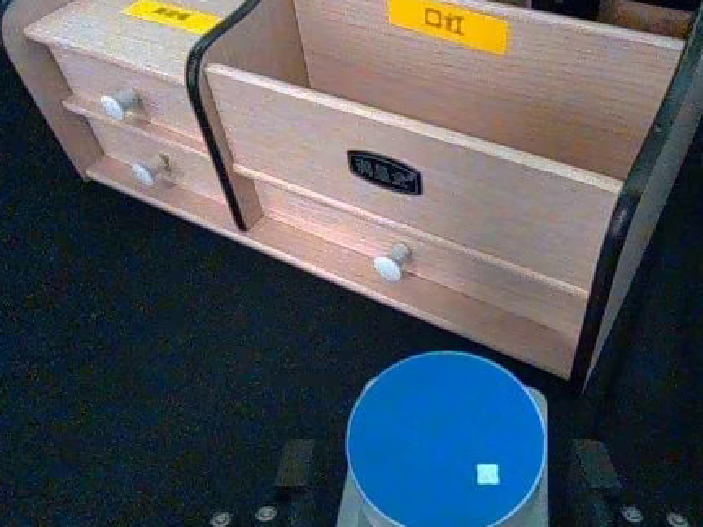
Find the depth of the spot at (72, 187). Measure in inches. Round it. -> 14
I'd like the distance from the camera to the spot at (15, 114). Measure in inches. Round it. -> 16
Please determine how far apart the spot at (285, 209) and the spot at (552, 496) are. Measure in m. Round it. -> 0.16
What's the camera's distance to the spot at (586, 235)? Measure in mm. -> 193
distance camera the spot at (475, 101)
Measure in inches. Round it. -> 10
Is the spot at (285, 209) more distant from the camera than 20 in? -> No
